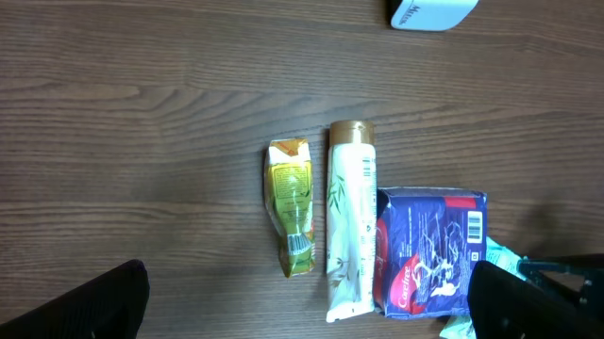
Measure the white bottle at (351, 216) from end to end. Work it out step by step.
True size ≈ 19.8 cm
Endpoints: (351, 121), (351, 315)
Apparent size = 315 - 121 = 194 px
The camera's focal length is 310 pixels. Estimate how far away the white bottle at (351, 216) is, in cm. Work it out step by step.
Depth = focal length * true size / apparent size = 310 * 19.8 / 194 = 31.6 cm
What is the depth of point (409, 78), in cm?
37.7
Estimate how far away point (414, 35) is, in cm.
38.2
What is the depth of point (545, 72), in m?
0.411
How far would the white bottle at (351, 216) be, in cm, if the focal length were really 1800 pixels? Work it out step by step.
Depth = focal length * true size / apparent size = 1800 * 19.8 / 194 = 183.7 cm
